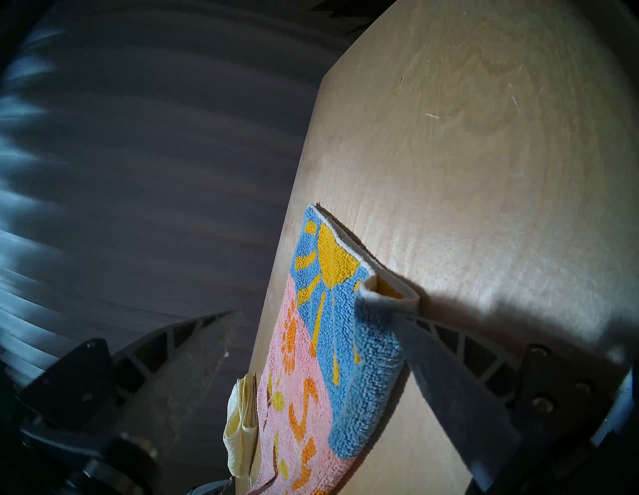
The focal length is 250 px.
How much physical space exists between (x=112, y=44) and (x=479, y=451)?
4.617 ft

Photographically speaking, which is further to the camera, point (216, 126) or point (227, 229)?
point (227, 229)

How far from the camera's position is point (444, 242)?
0.383 ft

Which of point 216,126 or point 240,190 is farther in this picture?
point 240,190

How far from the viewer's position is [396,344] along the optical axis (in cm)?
11.4

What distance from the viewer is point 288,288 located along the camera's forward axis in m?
0.36

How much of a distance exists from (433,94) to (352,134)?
0.432 feet

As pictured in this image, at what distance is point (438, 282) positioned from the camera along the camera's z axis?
0.12 meters

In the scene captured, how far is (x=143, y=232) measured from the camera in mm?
1019

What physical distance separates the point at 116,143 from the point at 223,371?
132.1 centimetres

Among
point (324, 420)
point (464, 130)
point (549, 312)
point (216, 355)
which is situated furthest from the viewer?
point (324, 420)

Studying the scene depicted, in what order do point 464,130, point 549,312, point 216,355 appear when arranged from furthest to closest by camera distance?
point 464,130, point 216,355, point 549,312

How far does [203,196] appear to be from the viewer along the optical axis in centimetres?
102.1

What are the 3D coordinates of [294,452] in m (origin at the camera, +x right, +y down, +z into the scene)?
(-0.022, 0.207, 0.217)

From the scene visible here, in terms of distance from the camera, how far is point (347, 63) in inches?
13.64

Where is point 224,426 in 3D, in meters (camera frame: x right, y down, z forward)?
(-0.649, 1.282, 1.545)

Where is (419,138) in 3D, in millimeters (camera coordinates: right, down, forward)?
(67, -69, 150)

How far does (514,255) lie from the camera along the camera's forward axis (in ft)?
0.27

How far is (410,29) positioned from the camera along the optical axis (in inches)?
6.99

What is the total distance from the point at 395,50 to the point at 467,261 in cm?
21.4

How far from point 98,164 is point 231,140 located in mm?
594

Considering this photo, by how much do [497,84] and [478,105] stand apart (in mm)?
14
